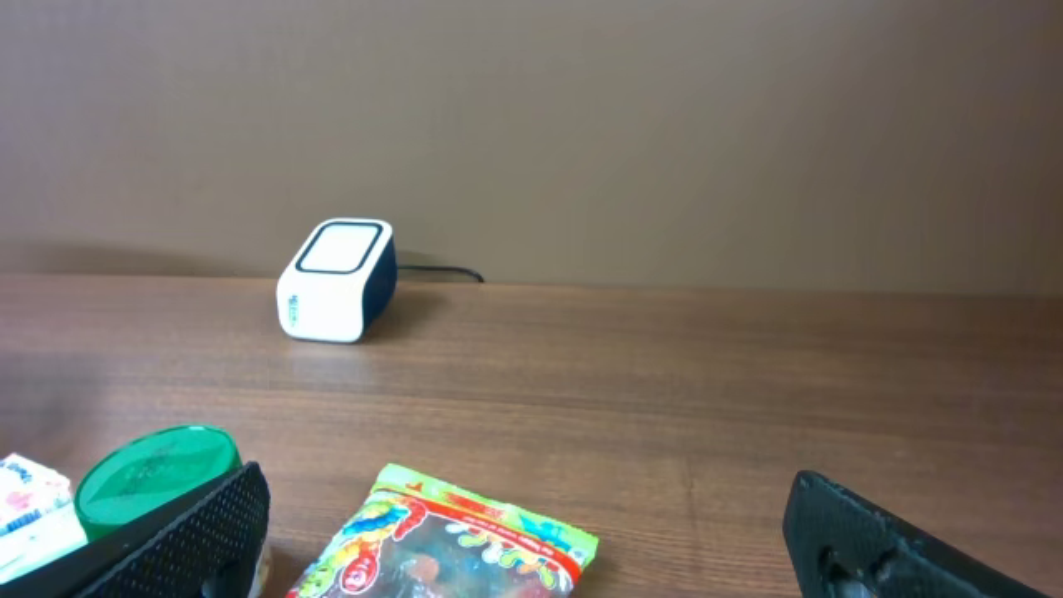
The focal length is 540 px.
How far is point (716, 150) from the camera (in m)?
0.55
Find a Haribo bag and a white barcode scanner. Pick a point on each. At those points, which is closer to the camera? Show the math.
Haribo bag: pixel (434, 542), depth ≈ 26.4 cm
White barcode scanner: pixel (341, 273), depth ≈ 51.2 cm
Compare the depths: 26.4 < 51.2
Closer: Haribo bag
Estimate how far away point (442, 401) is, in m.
0.43
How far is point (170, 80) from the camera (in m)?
0.58
